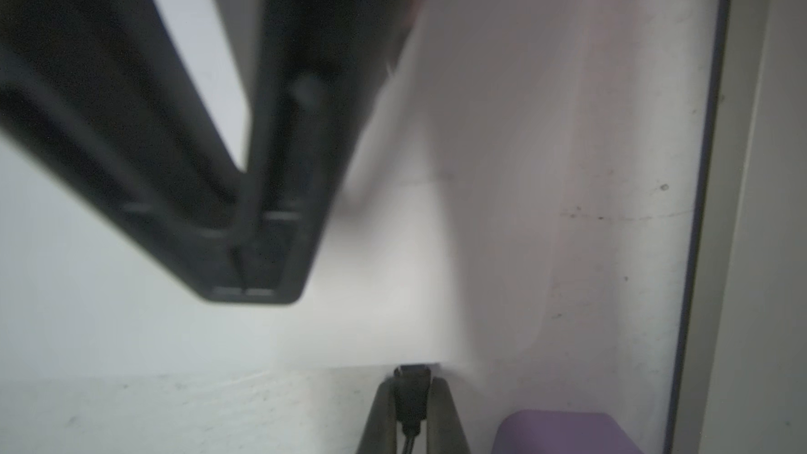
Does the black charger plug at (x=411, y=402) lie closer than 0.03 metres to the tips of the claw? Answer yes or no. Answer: Yes.
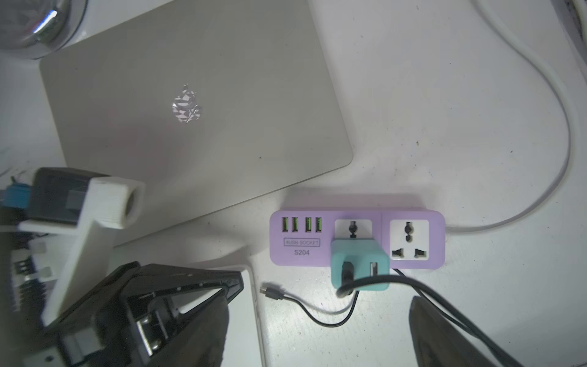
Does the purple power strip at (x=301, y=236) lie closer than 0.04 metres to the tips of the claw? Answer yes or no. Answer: No.
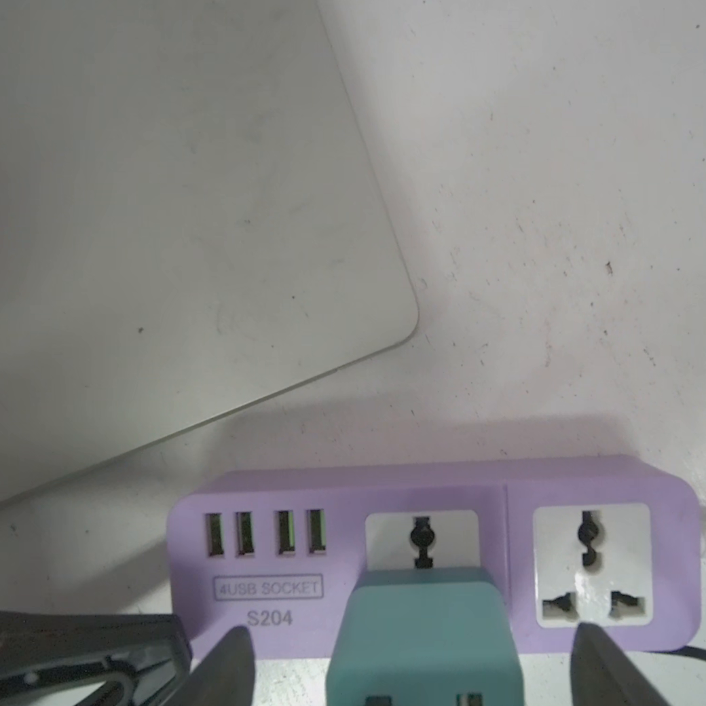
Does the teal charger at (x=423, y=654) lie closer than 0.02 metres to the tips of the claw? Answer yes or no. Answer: Yes.
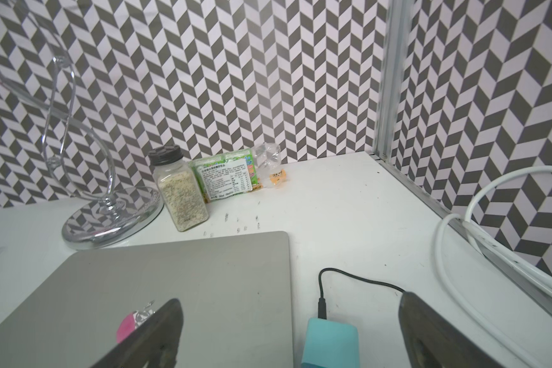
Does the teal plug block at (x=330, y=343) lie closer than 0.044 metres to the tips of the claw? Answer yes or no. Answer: No.
